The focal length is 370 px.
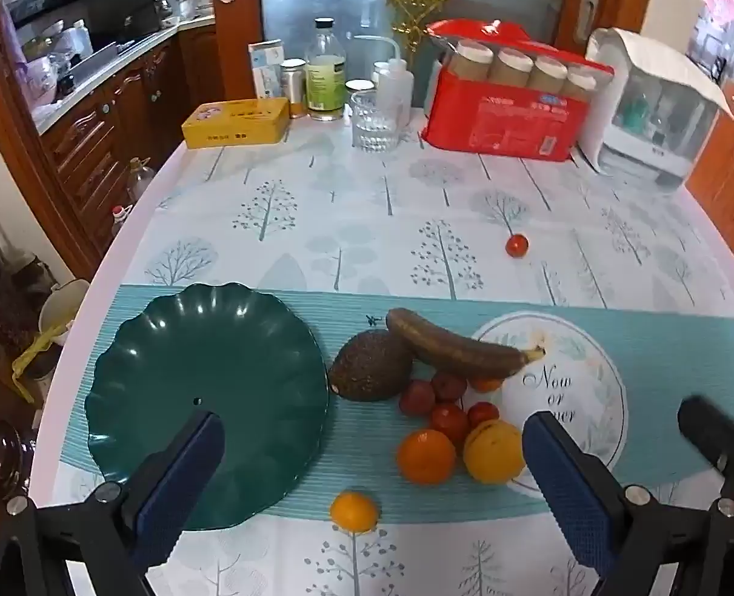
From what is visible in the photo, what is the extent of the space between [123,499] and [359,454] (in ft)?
0.842

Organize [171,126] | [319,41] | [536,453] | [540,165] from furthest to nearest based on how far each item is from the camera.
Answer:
[171,126] → [540,165] → [319,41] → [536,453]

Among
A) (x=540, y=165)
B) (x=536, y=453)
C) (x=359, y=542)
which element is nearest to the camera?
(x=536, y=453)

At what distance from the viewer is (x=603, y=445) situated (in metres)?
0.298

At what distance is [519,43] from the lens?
43.5 centimetres

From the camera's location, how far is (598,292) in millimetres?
418

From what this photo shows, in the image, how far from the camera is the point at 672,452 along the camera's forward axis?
0.285 metres

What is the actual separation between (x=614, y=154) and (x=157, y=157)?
1.935m

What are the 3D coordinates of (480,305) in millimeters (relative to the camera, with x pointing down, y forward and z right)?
(8, 397, 125)

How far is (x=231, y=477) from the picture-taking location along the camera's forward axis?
27.0 cm

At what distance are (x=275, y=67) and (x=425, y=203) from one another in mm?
436

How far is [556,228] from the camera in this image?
1.599 feet

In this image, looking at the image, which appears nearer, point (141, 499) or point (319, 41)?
point (141, 499)

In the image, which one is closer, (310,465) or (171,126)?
(310,465)

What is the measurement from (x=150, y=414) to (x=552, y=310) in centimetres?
44.2

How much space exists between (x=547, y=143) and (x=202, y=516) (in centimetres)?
71.7

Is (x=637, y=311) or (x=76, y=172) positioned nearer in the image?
(x=637, y=311)

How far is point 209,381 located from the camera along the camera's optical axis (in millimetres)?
321

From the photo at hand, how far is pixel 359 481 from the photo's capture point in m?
0.282

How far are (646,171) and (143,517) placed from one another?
849 mm

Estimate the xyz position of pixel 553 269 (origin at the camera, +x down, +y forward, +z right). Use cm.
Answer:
(-3.9, 43.8, 23.9)

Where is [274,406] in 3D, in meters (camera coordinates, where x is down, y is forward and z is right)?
(0.095, 0.312, -0.082)

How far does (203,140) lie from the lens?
577 mm
